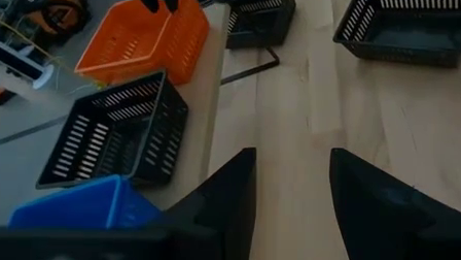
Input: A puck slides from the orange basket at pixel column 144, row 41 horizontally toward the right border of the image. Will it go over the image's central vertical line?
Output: yes
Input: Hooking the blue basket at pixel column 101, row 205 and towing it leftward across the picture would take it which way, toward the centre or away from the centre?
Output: away from the centre
